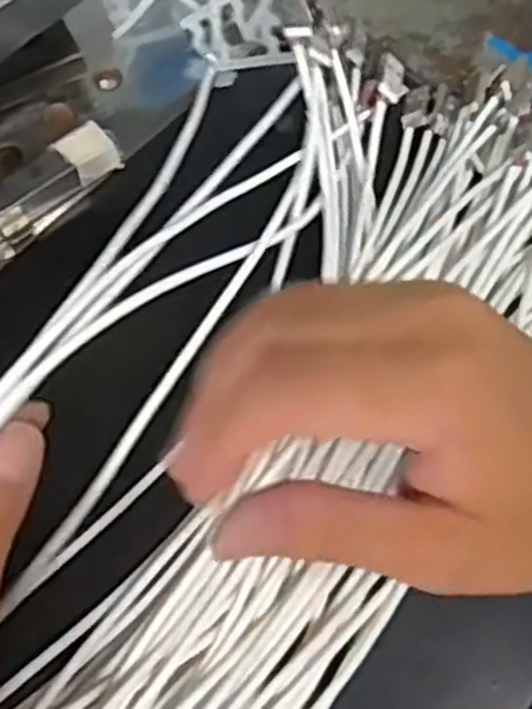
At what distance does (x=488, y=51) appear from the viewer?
40.4 centimetres

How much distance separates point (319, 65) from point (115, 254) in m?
0.13

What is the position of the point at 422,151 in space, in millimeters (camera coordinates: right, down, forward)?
(71, -93, 379)

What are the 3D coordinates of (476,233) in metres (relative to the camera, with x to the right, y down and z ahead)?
(0.090, -0.052, 0.359)

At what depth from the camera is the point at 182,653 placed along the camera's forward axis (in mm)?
294

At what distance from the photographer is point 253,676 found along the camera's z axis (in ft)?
0.98

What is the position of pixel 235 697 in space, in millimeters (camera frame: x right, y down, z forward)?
(-10, 110, 297)

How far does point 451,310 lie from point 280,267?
12.7cm

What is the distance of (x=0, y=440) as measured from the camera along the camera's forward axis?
25.0 centimetres

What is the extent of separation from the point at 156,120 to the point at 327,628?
0.785ft

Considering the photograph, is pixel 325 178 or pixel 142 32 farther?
pixel 142 32

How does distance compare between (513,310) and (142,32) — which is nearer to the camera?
(513,310)

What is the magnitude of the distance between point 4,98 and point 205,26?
9.7 cm

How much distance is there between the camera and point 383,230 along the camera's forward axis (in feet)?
1.19

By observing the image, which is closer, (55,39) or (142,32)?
(55,39)

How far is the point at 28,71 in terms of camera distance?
362 mm

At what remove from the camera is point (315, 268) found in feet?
1.12

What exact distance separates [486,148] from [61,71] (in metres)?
0.19

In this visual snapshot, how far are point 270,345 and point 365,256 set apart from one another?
14.3 centimetres

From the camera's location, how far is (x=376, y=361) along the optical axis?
0.21 metres

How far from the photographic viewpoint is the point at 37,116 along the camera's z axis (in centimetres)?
38.2
